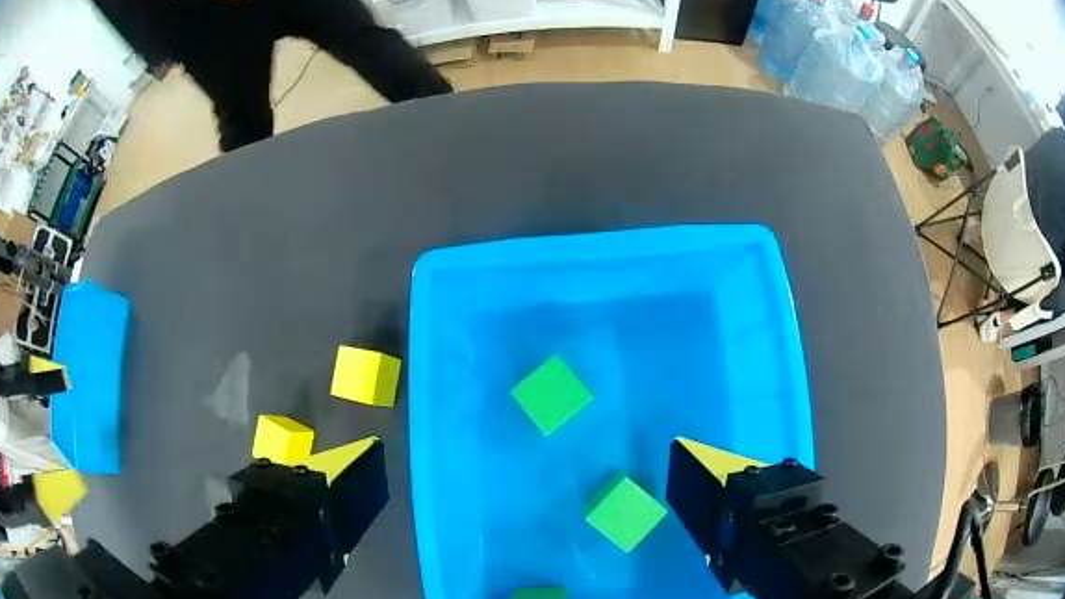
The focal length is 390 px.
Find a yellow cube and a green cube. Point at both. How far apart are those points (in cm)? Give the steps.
Yellow cube: pixel (366, 377), depth ~ 20.1 cm
Green cube: pixel (551, 394), depth ~ 18.3 cm
Difference across the image ~ 10.2 cm
Depth difference = 20.1 - 18.3 = 1.8 cm
Total distance = sqrt(difference across the image**2 + depth difference**2) = sqrt(10.2**2 + 1.8**2) = 10.4 cm
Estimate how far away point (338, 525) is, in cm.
6.9
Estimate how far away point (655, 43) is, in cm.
119.9
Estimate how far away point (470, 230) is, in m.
0.252
